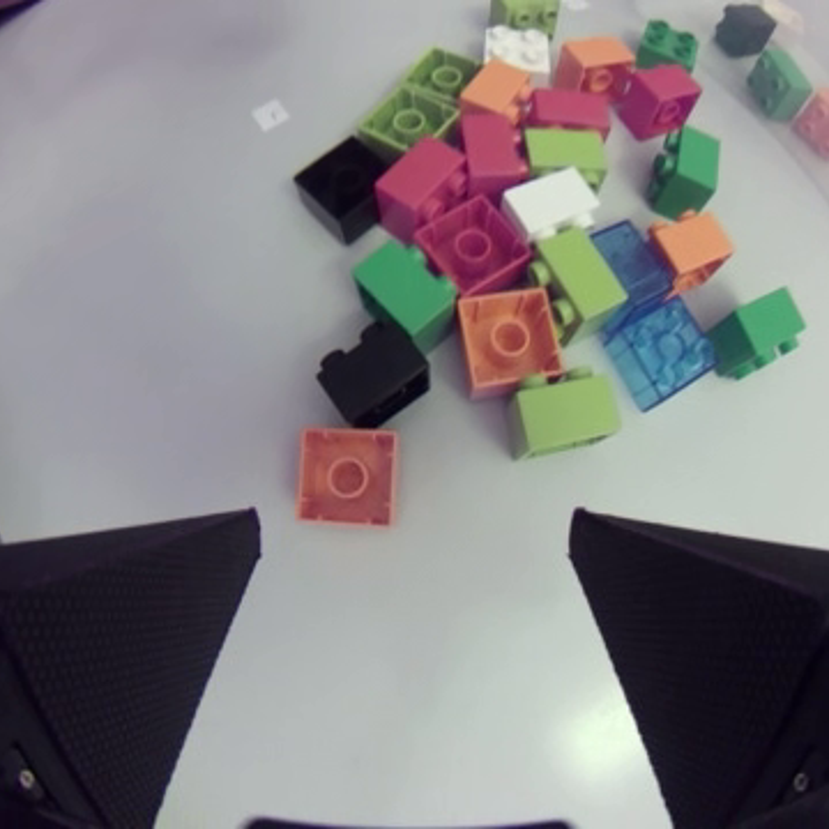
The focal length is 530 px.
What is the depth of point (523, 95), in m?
0.195
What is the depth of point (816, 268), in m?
0.203
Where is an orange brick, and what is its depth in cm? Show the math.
Pixel: (348, 475)
Endpoints: (298, 473), (395, 480)
Span in pixels = sqrt((395 - 298)**2 + (480 - 473)**2) = 97 px
Real span ~ 3.2 cm
Distance = focal length * real span / span in pixels = 530 * 3.2 / 97 = 17.5 cm
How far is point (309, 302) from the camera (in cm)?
20.3
